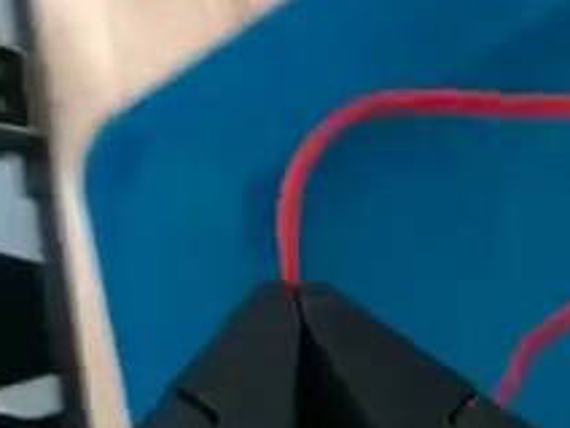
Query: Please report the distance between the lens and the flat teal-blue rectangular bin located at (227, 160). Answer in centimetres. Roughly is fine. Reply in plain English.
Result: 30 cm.
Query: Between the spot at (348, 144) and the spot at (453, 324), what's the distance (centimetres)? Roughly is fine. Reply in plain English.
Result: Somewhere around 7 cm.
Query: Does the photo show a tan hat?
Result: Nope
